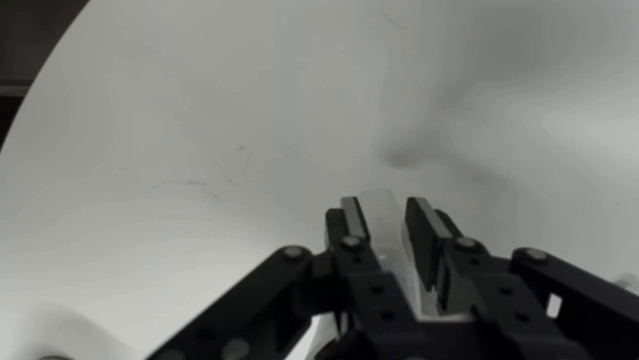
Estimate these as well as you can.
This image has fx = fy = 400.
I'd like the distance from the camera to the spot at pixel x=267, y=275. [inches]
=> Roughly 4.3 inches from the viewpoint.
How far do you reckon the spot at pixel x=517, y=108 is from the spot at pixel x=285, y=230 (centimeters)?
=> Best guess: 15.5 centimeters.
